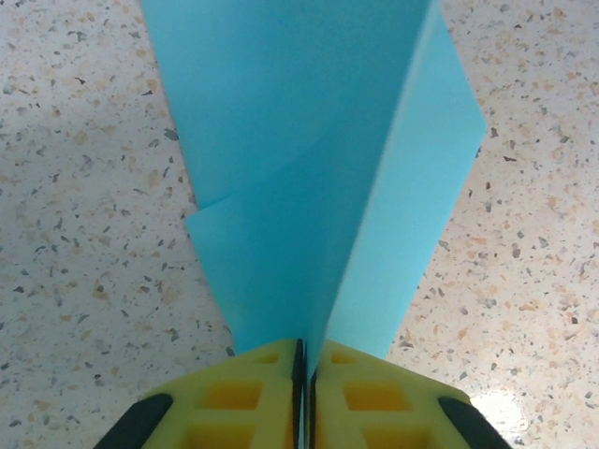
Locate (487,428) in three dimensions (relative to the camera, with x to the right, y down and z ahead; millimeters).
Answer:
(28, 31, 54)

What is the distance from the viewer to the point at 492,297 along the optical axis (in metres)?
0.113

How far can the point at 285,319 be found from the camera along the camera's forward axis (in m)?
0.105

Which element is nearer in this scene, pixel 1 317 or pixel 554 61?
pixel 1 317

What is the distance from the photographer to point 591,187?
119 millimetres

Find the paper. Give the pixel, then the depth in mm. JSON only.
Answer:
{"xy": [309, 140], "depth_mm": 115}

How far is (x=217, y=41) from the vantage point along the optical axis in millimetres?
117

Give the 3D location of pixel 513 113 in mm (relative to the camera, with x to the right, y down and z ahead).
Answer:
(72, -37, 121)

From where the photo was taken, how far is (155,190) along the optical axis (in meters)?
0.112

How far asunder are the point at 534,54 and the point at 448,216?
66mm

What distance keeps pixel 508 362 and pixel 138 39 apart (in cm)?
15.6

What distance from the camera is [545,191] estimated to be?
0.388 feet

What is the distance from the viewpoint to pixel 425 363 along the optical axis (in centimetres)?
10.9

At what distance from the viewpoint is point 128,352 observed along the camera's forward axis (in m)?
0.105

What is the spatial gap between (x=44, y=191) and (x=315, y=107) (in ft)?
0.287

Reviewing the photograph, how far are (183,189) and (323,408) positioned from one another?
0.077 meters
